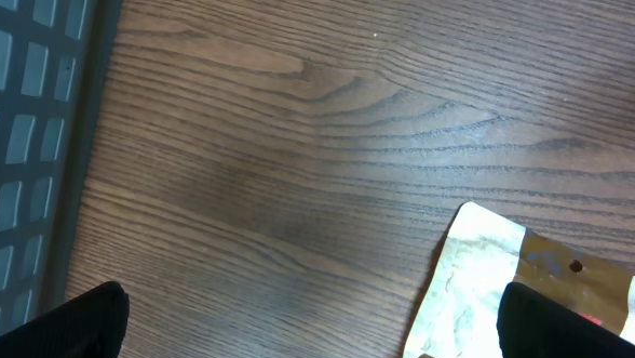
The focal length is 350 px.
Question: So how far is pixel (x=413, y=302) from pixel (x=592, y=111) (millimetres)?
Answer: Roughly 168 mm.

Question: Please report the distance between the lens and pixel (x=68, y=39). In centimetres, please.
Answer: Roughly 19.1 cm.

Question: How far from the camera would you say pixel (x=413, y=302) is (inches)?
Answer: Roughly 9.5 in.

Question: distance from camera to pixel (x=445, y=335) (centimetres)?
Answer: Roughly 22.5 cm.

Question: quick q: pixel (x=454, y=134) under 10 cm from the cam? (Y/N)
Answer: N.

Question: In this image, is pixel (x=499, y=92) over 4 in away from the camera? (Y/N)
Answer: Y.

